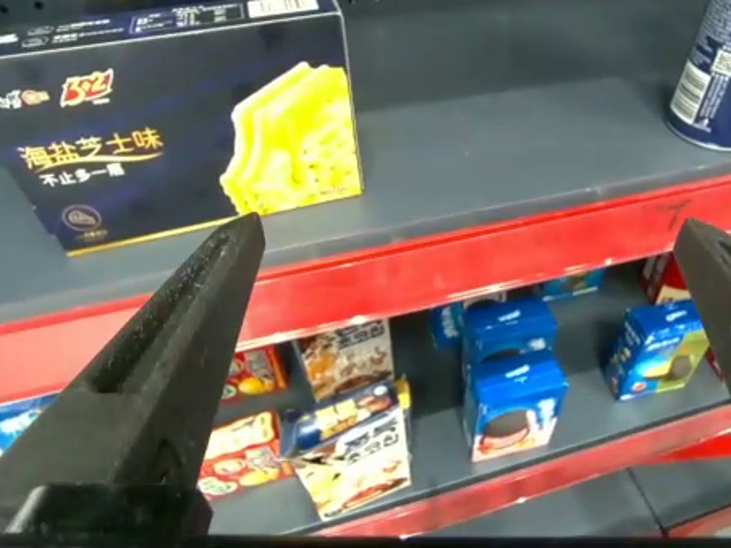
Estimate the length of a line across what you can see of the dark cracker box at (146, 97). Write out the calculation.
Actual size ~ 10.6 cm
Opposite edges: (136, 13), (163, 234)
Size in the image = sqrt((163 - 136)**2 + (234 - 13)**2) = 223 px
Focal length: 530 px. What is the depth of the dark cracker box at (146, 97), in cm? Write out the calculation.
Depth = focal length * actual size / size in the image = 530 * 10.6 / 223 = 25.2 cm
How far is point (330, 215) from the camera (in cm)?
29.0
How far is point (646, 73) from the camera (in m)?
0.41
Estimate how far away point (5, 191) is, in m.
0.30
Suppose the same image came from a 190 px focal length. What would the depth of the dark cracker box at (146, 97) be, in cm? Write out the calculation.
Depth = focal length * actual size / size in the image = 190 * 10.6 / 223 = 9.0 cm
